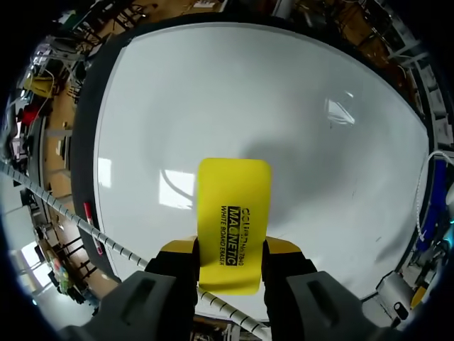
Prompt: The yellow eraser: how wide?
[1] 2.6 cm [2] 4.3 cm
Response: 2

